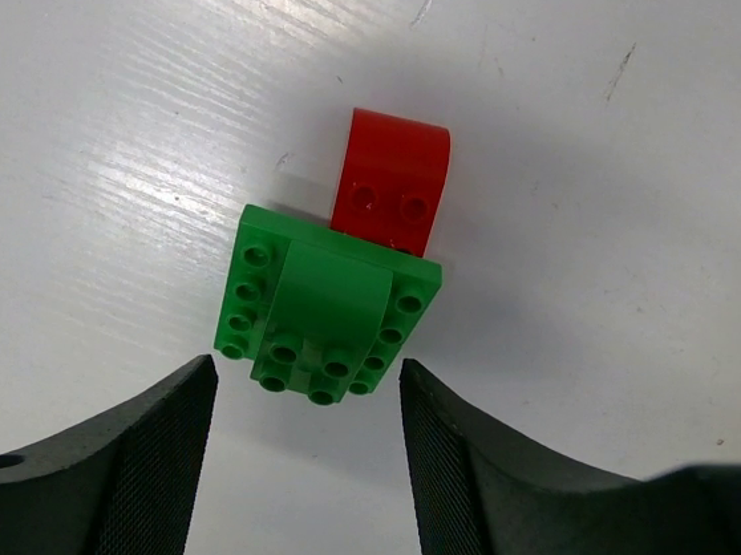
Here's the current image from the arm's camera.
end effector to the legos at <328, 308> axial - 0.009 m
